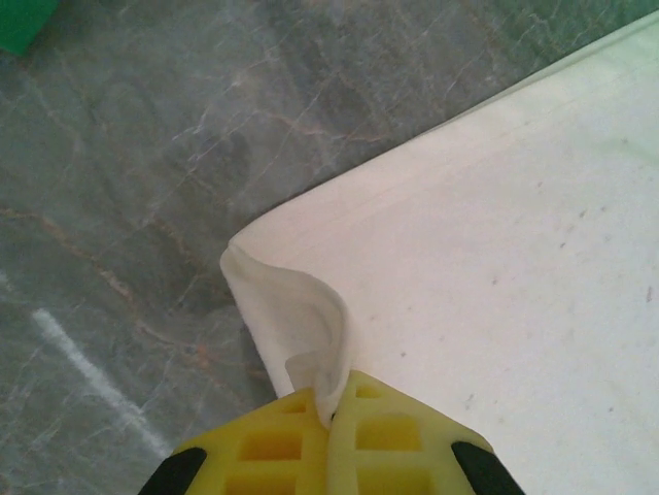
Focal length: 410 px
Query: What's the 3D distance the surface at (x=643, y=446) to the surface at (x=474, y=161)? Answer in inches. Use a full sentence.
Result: Between the surface at (x=643, y=446) and the surface at (x=474, y=161), the distance is 8.4 in.
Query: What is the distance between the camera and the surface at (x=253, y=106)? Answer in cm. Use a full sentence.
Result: The camera is separated from the surface at (x=253, y=106) by 14.7 cm.
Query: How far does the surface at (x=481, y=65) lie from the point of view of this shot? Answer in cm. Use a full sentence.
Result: From where the picture was taken, the surface at (x=481, y=65) is about 16.7 cm away.
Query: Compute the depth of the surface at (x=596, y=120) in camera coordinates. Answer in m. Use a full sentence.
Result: Along the camera's viewing axis, the surface at (x=596, y=120) is 0.188 m out.
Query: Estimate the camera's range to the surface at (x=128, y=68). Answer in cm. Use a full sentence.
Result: In this image, the depth of the surface at (x=128, y=68) is roughly 13.4 cm.
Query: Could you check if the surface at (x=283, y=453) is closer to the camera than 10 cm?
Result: yes
